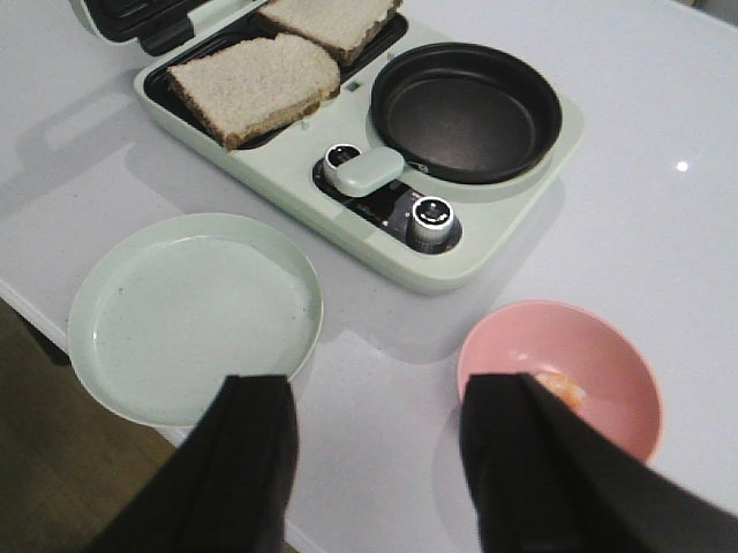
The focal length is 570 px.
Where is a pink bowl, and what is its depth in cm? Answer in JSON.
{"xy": [534, 336], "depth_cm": 41.9}
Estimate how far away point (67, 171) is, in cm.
52.7
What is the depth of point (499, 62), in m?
0.534
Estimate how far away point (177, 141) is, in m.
0.557
